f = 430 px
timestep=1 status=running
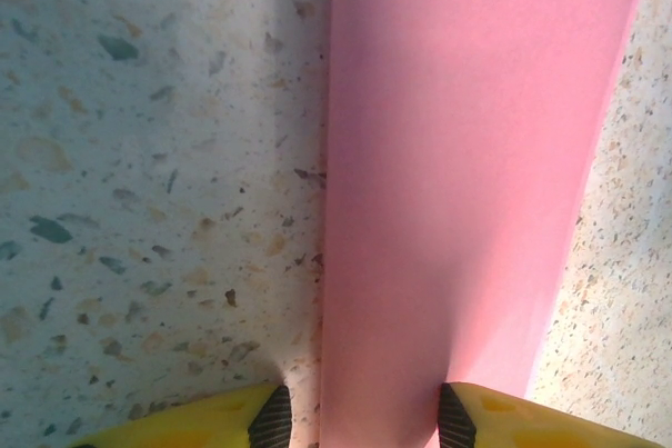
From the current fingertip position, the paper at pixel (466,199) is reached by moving twenty-three millimetres right, thirty-eight millimetres up and twenty-two millimetres forward.
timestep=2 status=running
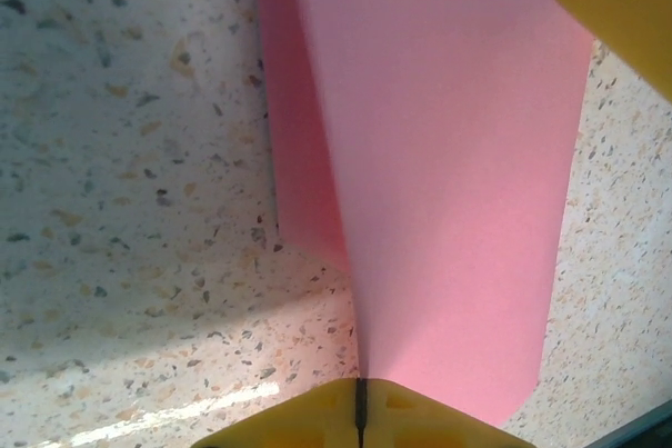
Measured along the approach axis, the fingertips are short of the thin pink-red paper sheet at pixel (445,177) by forty-one millimetres.
